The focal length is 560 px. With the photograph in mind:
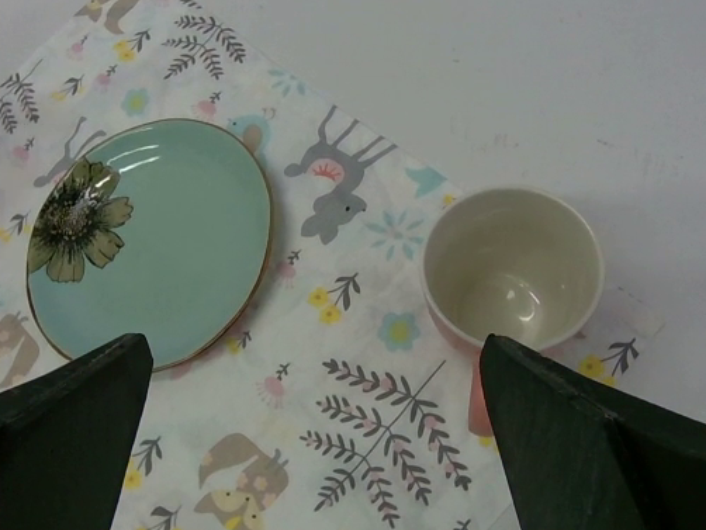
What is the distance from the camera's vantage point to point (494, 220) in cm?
29.1

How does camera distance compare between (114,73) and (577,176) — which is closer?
(577,176)

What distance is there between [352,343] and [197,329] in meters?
0.106

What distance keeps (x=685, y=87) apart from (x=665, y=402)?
0.681 ft

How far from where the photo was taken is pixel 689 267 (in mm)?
341

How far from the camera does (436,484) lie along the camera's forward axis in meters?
0.323

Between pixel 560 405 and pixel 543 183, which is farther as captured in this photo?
pixel 543 183

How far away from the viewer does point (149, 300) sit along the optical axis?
38.9 centimetres

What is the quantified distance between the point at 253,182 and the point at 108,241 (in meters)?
0.124

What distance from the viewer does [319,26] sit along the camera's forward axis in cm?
45.2

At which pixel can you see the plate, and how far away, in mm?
(155, 242), 405 mm

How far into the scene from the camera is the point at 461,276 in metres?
0.338

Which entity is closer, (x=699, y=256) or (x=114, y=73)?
(x=699, y=256)

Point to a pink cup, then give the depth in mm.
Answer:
(511, 267), 347 mm

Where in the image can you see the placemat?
(331, 439)

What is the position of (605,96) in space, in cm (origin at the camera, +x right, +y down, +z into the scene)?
(17.1, -11.5, 38.7)

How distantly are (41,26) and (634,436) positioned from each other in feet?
2.003

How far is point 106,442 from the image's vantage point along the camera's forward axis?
0.380 ft

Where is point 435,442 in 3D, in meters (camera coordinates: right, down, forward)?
(0.048, 0.105, 0.331)

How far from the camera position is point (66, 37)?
503 millimetres
